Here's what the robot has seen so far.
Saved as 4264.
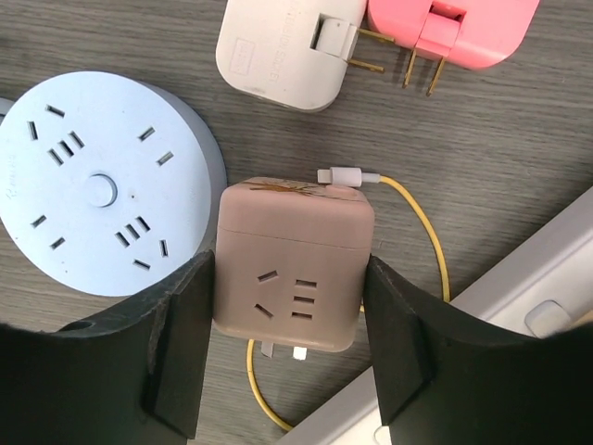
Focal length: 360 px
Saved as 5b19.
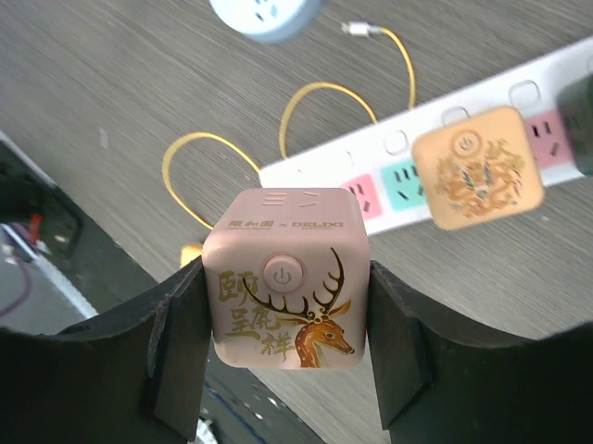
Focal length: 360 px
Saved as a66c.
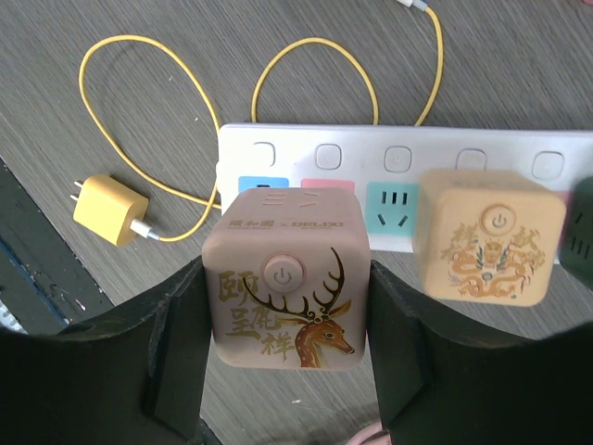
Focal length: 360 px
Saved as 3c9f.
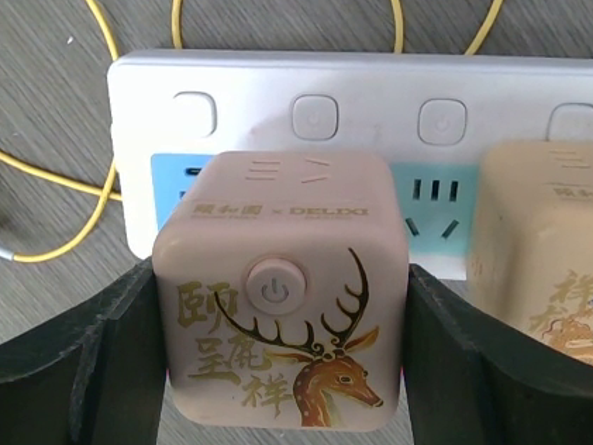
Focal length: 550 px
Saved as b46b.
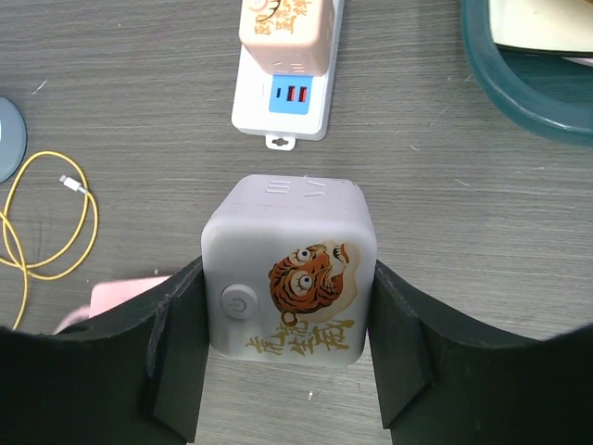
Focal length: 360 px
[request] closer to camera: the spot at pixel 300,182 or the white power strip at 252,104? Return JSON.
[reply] {"estimate": "spot at pixel 300,182"}
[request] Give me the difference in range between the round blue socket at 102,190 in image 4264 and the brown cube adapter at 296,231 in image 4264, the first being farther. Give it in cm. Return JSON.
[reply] {"estimate_cm": 2.9}
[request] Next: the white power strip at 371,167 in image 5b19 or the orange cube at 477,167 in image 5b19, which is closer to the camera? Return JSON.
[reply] {"estimate": "orange cube"}
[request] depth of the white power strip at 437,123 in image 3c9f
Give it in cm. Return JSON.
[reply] {"estimate_cm": 18.0}
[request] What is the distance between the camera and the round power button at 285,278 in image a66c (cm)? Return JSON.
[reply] {"estimate_cm": 11.9}
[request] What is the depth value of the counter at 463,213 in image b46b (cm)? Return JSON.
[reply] {"estimate_cm": 29.5}
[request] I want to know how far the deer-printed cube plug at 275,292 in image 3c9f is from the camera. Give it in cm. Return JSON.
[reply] {"estimate_cm": 12.0}
